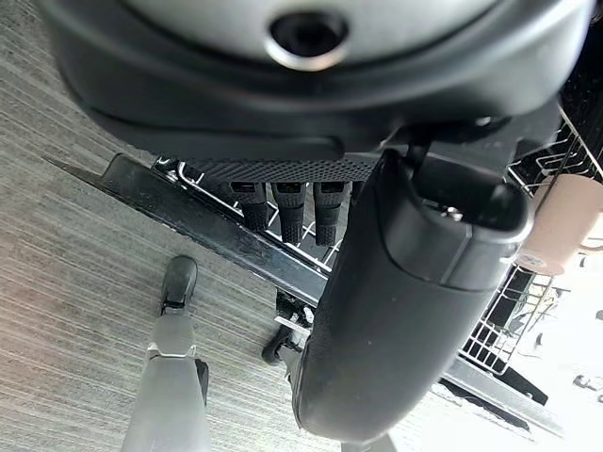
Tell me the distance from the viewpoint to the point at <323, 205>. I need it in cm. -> about 15.9 centimeters
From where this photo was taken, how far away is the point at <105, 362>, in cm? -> about 70.8 centimeters
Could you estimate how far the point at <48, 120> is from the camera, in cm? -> about 58.8 centimeters
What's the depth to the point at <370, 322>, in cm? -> about 6.9 centimeters
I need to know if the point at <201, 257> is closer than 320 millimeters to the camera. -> no
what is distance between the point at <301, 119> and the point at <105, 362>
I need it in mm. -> about 901 millimeters
